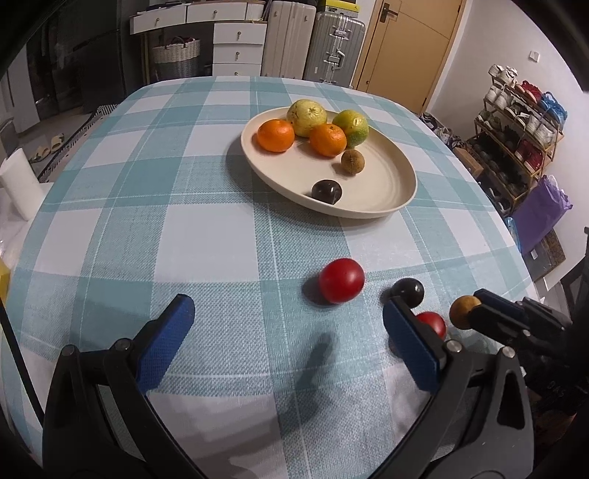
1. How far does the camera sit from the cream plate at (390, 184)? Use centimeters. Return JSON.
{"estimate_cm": 24.2}
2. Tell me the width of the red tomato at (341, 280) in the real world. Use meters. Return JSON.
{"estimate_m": 0.032}
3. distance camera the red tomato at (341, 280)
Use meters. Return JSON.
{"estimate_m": 0.136}
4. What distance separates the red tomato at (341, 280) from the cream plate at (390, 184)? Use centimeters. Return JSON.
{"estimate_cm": 16.1}
